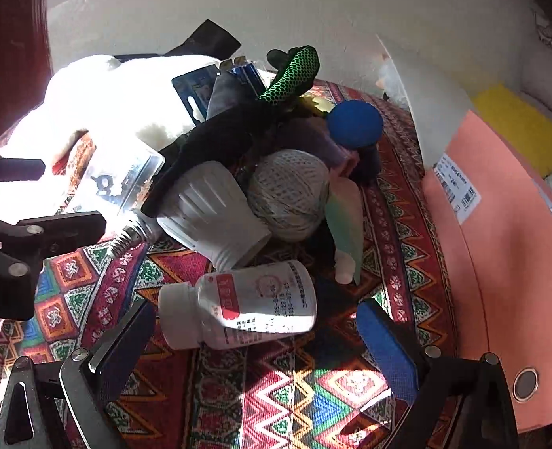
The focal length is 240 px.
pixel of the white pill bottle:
(249,308)
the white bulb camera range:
5.3 inches
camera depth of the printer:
not found
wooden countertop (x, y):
no wooden countertop in view
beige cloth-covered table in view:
nope
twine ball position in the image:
(289,197)
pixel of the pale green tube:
(344,224)
